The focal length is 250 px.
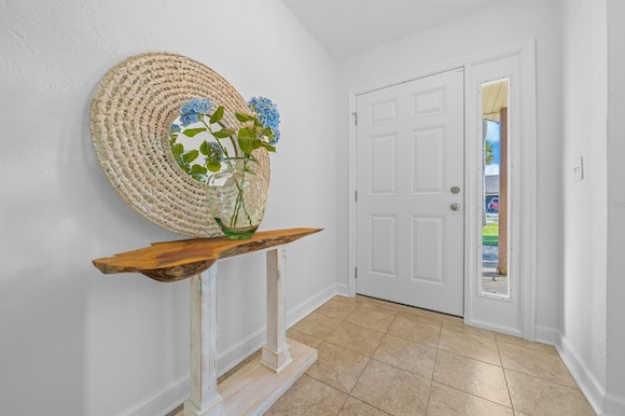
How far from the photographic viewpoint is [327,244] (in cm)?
228

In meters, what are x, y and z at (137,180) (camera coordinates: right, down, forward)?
(-0.66, -0.10, 0.91)

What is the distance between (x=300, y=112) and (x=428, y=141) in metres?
1.06

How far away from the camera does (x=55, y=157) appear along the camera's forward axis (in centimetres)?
78

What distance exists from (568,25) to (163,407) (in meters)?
2.90

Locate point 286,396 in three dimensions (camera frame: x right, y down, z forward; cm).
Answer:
(-13, 88, 117)

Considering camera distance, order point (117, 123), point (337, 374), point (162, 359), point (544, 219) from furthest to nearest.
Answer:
1. point (544, 219)
2. point (337, 374)
3. point (162, 359)
4. point (117, 123)

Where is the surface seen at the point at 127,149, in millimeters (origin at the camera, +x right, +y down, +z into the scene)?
(-681, -217, 886)

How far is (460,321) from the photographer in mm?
1871

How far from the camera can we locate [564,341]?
4.83 ft

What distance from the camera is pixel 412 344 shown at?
1.58 metres

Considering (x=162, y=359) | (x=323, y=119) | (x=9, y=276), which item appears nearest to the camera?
(x=9, y=276)

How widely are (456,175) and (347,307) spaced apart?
138 cm

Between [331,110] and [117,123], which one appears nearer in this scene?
[117,123]

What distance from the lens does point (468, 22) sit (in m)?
1.84

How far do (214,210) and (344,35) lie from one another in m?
1.93

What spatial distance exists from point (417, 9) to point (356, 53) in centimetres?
62

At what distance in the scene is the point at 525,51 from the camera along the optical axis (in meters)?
1.64

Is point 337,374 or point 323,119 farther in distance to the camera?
point 323,119

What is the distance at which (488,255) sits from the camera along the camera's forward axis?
1820 mm

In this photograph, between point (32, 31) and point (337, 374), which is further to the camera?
point (337, 374)

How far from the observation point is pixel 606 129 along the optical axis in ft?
3.48

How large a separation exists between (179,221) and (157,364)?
2.06ft
